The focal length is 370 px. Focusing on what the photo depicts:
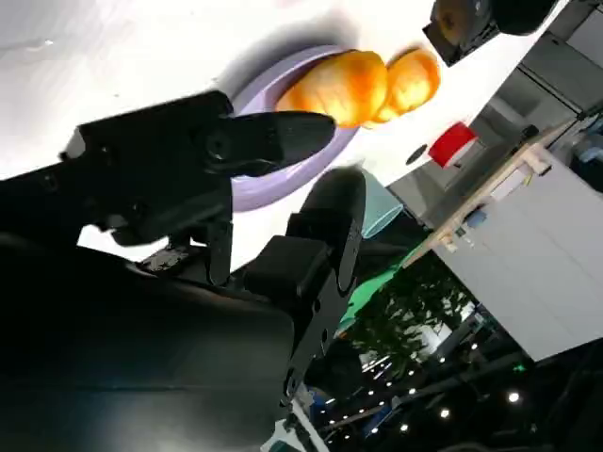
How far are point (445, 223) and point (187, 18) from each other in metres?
2.050

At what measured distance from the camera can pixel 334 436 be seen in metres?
5.389

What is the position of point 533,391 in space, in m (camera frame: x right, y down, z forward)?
(2.652, 1.856, 4.180)

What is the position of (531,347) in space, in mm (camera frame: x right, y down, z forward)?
(1611, 832, 2562)

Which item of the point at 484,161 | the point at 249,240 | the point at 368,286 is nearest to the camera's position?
the point at 249,240

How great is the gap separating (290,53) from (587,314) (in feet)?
8.542

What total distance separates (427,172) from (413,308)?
86.86 inches

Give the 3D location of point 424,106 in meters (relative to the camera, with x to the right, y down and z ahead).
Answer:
(0.190, -0.191, 0.571)

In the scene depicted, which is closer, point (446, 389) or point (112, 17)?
point (112, 17)

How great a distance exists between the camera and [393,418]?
520.0 centimetres

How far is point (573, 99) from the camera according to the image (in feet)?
6.018

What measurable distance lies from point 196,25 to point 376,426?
19.268ft

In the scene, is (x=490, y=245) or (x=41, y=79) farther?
(x=490, y=245)

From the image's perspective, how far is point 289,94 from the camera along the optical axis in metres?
0.300

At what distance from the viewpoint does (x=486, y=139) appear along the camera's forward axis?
6.859 feet

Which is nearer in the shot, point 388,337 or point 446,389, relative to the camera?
point 388,337

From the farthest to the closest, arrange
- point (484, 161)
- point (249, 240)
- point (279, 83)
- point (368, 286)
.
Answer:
point (484, 161)
point (368, 286)
point (249, 240)
point (279, 83)

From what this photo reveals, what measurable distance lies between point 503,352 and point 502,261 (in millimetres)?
2992

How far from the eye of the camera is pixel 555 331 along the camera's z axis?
2.366m

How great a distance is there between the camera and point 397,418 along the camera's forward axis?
5183mm

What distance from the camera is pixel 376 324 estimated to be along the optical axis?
417.9cm

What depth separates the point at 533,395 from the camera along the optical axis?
4140mm

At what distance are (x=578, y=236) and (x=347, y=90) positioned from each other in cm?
223.0
